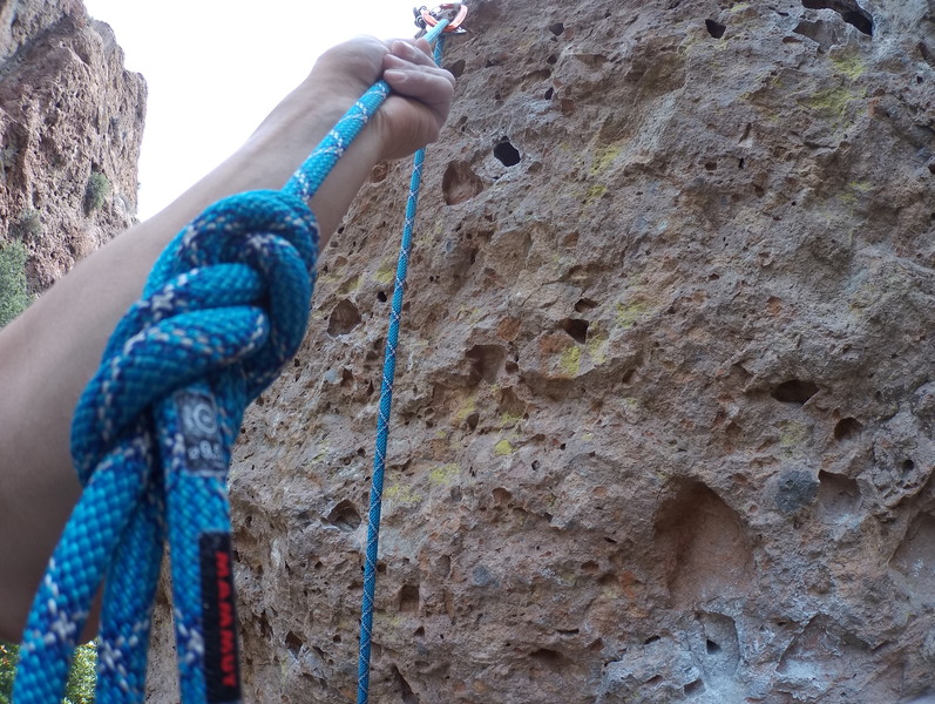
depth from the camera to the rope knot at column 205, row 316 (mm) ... 221
